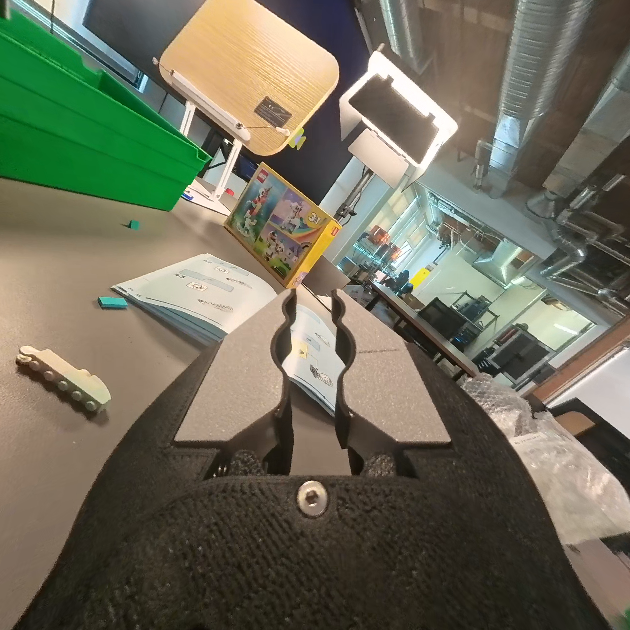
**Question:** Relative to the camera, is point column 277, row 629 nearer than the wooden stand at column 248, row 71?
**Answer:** Yep.

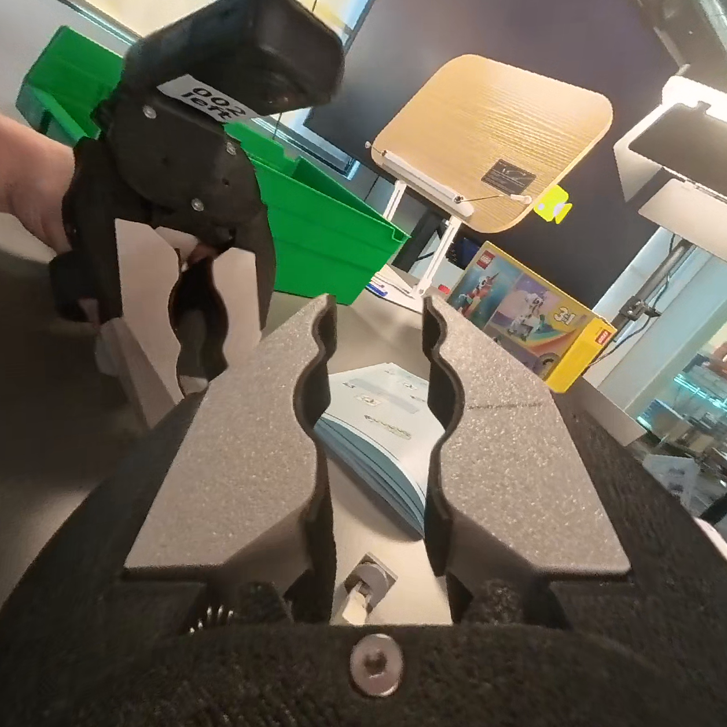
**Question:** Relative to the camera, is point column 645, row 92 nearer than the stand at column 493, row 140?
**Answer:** Nope.

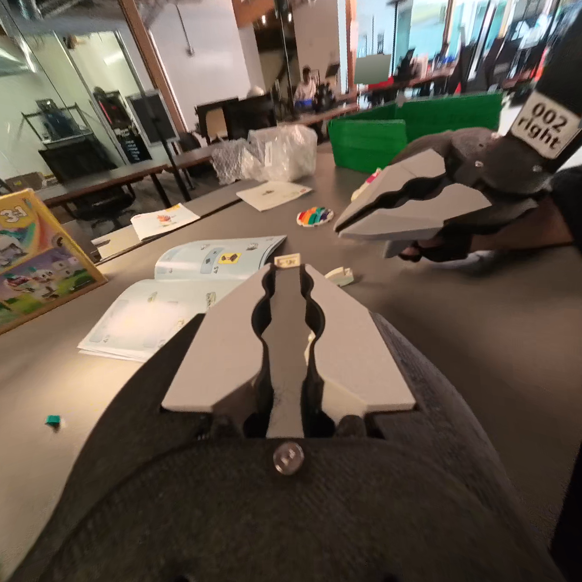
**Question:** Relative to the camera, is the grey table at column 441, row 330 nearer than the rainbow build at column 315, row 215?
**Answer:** Yep.

